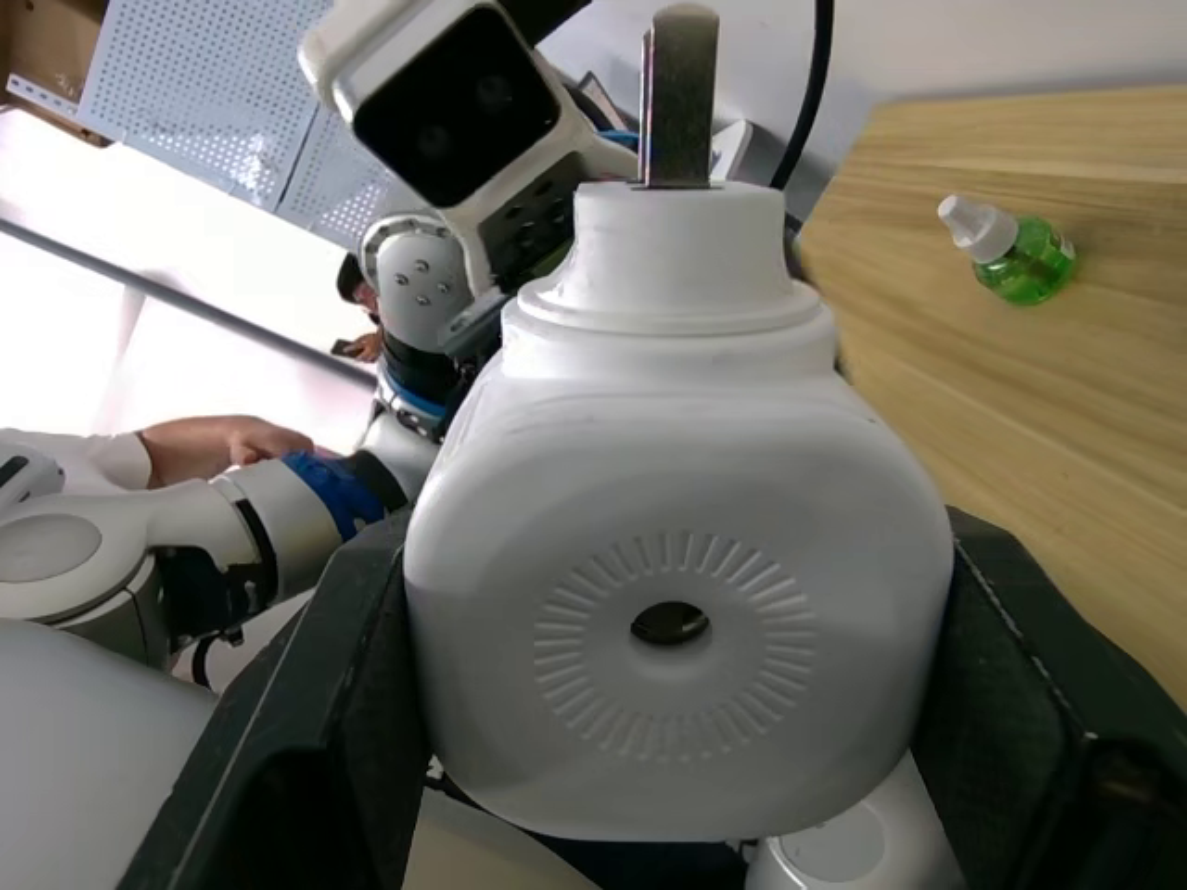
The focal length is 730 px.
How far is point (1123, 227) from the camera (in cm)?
38.3
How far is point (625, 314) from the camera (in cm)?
7.2
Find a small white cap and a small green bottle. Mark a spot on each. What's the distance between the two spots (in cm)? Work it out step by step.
Small white cap: pixel (983, 230), depth ~ 39.1 cm
Small green bottle: pixel (1024, 260), depth ~ 39.6 cm
Gap in the image plane ~ 3.0 cm
Depth gap = 39.6 - 39.1 = 0.5 cm
Distance = sqrt(gap in the image plane**2 + depth gap**2) = sqrt(3.0**2 + 0.5**2) = 3.0 cm
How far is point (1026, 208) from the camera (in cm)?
44.7
